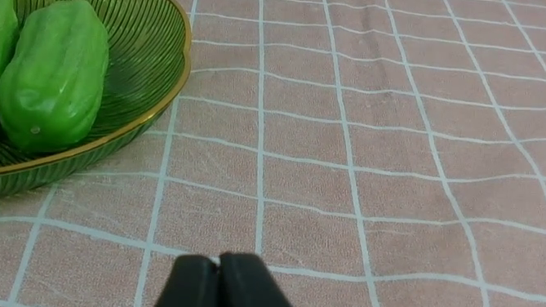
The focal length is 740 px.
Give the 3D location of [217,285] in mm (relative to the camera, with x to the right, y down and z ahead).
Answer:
(-8, 18, 103)

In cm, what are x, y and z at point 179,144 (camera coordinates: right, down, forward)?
(-4.9, -0.5, 38.8)

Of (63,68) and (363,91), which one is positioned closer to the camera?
(63,68)

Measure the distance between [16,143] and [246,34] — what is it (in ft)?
0.662

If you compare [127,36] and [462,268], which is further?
[127,36]

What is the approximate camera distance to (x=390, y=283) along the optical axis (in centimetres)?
33.5

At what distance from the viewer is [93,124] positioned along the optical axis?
0.376m

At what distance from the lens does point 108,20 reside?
1.480ft

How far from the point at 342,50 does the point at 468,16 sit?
12.7cm

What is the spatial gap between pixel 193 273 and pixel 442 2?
0.522 metres

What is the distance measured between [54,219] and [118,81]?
0.113 m

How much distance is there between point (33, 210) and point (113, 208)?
36 mm

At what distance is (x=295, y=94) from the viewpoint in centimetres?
45.1

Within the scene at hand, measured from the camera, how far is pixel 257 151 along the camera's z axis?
0.397 m

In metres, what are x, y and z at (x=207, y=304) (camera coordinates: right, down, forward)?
(-0.009, 0.020, 0.098)

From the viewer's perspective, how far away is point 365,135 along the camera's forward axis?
0.427 m

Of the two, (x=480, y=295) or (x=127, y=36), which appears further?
(x=127, y=36)

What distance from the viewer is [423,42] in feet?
1.749

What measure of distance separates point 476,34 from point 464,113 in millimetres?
114

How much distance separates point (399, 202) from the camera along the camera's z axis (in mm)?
384

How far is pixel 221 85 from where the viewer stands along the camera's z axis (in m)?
0.446
